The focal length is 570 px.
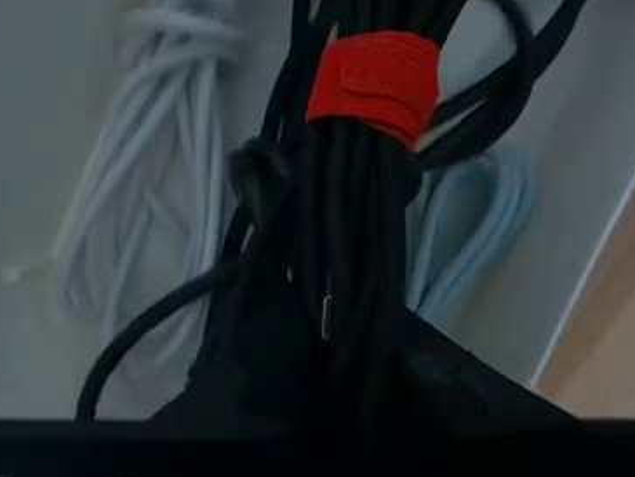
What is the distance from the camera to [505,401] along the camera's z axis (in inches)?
2.62

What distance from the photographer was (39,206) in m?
0.167

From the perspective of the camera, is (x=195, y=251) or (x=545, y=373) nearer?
(x=195, y=251)

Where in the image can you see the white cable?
[150, 162]

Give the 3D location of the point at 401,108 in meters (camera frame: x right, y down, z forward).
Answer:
(0.014, -0.022, 0.095)

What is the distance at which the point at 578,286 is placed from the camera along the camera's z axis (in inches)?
6.96

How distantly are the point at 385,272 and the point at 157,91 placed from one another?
9.5 centimetres

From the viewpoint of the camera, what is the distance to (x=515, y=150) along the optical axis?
168mm

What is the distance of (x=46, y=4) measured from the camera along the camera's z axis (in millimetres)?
160

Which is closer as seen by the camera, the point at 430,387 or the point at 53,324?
the point at 430,387

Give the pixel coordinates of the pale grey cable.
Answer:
[474, 223]

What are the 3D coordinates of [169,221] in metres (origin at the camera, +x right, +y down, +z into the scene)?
(-0.043, -0.005, 0.161)

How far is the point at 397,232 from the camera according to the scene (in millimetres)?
91

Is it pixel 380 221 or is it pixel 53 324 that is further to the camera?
pixel 53 324

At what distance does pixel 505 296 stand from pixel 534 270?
1.2 cm

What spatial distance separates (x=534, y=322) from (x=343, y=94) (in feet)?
0.377

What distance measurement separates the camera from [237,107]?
0.163 meters

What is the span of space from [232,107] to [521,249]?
0.097m

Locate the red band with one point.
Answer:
(371, 79)

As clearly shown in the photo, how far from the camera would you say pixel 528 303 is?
0.581 ft
